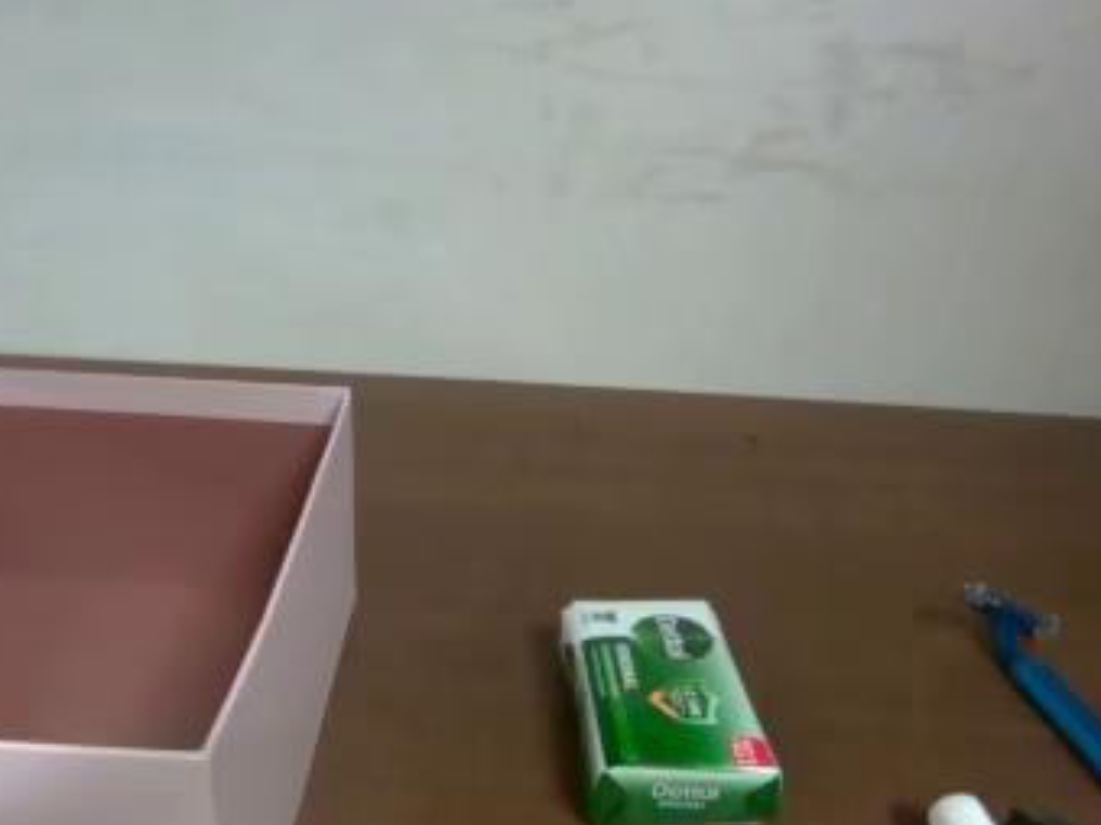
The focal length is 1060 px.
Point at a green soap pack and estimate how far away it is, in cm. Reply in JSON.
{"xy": [680, 755], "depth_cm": 31.5}
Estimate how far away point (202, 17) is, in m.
0.548
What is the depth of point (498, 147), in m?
0.566
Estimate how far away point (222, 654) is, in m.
0.396
